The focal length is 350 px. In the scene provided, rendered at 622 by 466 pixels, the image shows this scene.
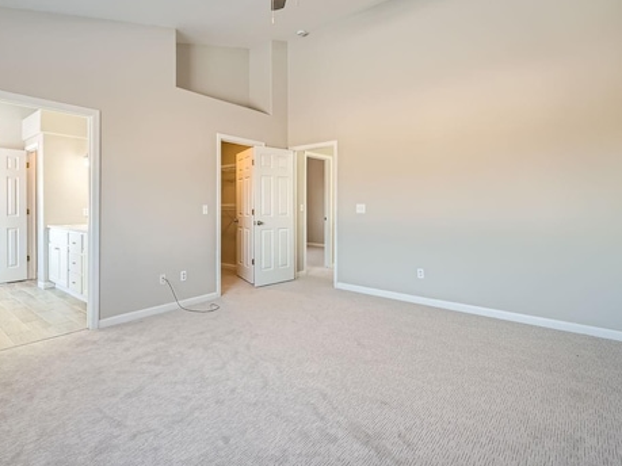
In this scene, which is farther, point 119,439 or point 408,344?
point 408,344

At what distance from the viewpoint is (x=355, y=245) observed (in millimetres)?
4869

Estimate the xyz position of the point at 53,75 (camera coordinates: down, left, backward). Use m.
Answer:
(-1.39, 2.28, -2.73)

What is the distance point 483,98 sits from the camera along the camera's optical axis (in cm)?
384

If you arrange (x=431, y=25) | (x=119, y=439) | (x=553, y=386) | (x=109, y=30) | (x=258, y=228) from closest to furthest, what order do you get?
(x=119, y=439), (x=553, y=386), (x=109, y=30), (x=431, y=25), (x=258, y=228)

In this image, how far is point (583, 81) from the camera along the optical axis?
337 cm

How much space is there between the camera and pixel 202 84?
4573 mm

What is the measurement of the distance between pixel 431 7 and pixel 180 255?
409cm

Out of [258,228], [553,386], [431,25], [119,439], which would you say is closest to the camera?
[119,439]

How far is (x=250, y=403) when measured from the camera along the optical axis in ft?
7.11

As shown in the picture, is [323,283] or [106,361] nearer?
[106,361]

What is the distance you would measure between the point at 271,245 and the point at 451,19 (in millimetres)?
3583

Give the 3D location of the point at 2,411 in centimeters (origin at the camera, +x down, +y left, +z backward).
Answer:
(105, 184, -193)

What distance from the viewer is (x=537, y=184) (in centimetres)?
365

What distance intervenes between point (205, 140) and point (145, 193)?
3.37ft

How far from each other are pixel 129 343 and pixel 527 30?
4773 mm

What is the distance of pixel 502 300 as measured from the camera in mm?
3921

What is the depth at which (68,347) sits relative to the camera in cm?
279

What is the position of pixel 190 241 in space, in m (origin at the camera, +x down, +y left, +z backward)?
(0.10, 1.46, -4.02)

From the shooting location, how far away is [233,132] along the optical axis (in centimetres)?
449

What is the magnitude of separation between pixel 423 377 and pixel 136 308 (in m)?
2.77

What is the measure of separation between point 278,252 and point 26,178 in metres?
4.11

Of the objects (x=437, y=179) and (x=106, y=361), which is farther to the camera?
(x=437, y=179)
